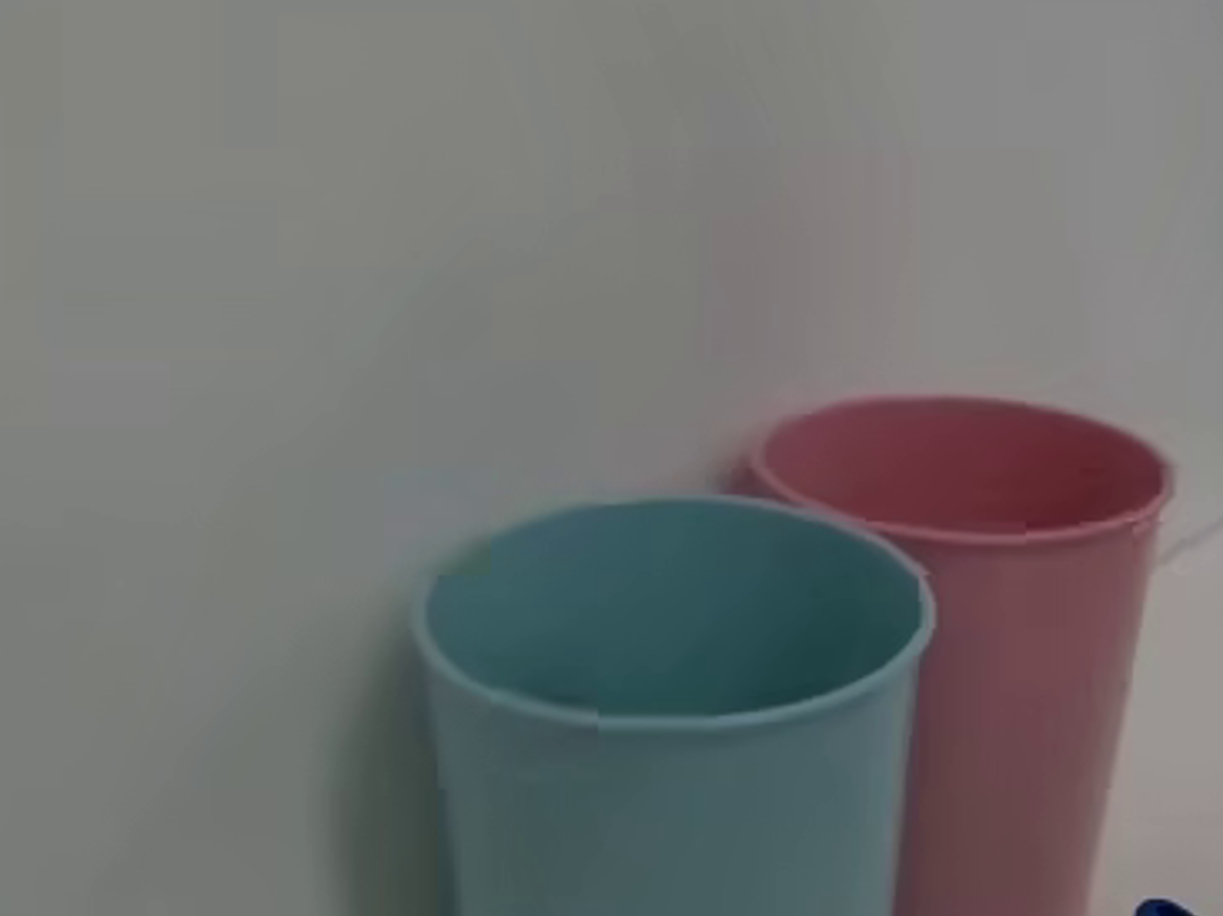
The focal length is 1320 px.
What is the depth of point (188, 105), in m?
0.36
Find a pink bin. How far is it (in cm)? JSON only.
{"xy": [1000, 676], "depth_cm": 48.0}
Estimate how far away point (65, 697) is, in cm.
38.8
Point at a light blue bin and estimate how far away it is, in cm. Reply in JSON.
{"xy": [683, 907], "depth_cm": 38.2}
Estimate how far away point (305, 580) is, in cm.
43.4
